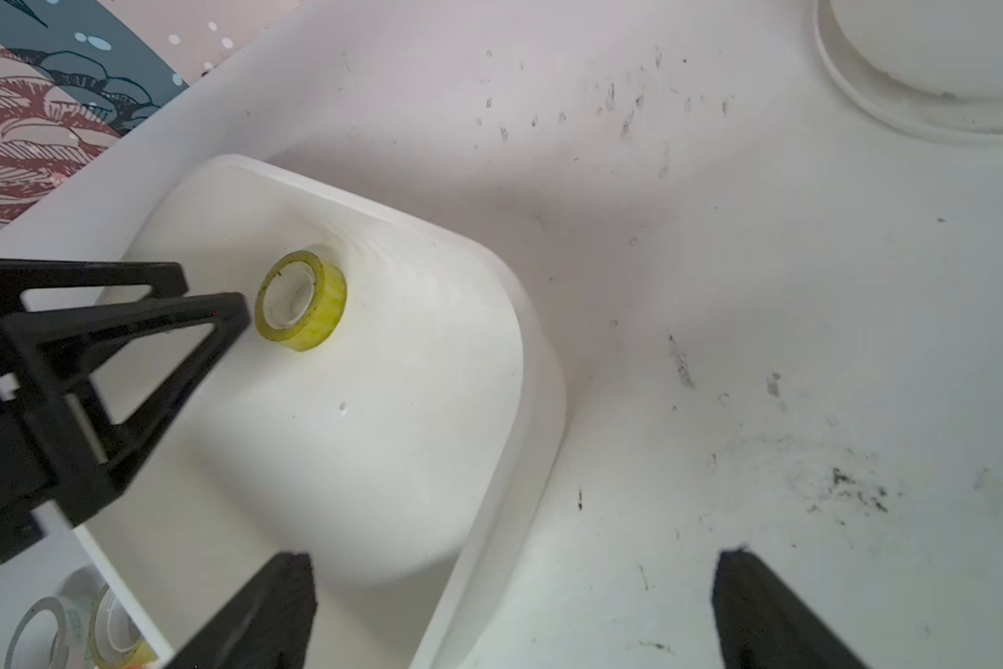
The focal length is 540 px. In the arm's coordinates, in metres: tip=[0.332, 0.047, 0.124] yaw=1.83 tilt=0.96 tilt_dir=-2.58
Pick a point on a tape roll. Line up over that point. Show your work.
Tape roll: at (291, 329)
Going straight down, the gripper lands at: (636, 559)
Offset right in the picture: about -0.167 m
Offset up in the picture: about 0.097 m
Picture right, in the arm's axes = (cos(yaw), sin(yaw)) = (cos(1.83), sin(1.83)) = (-0.256, 0.967)
Picture up, in the arm's axes = (-sin(yaw), cos(yaw)) = (-0.967, -0.256)
Move = offset right * picture right + offset up * picture up = -0.167 * (-0.256, 0.967) + 0.097 * (-0.967, -0.256) = (-0.051, -0.186) m
New position = tip + move = (0.332, 0.047) + (-0.051, -0.186) = (0.281, -0.139) m
Length of the move = sqrt((-0.051)^2 + (-0.186)^2) = 0.193 m
Lined up to begin with (within 0.02 m)? 0.193 >= 0.02, so no
